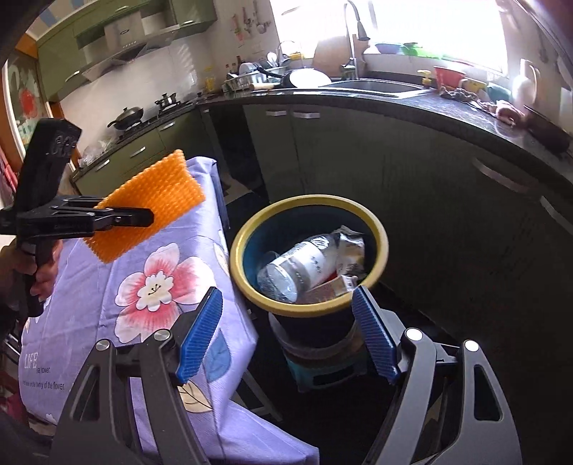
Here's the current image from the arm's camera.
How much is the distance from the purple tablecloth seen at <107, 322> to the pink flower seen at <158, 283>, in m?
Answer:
0.11
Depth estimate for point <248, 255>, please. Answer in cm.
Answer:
37
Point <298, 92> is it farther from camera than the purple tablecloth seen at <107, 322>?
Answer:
yes
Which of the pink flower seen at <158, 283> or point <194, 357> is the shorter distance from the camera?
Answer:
point <194, 357>
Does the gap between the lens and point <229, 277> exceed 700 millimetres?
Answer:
no
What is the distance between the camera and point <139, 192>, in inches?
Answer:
7
